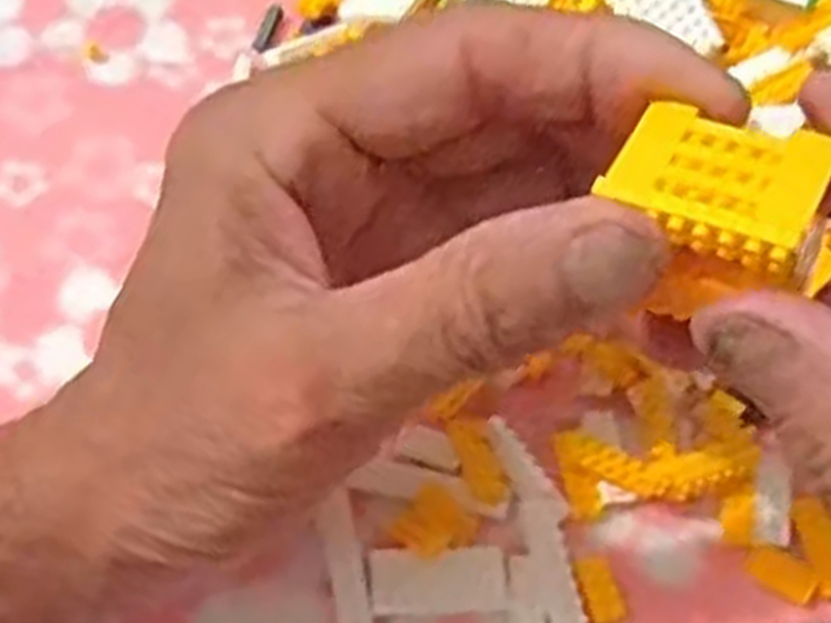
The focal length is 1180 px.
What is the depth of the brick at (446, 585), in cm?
27.9
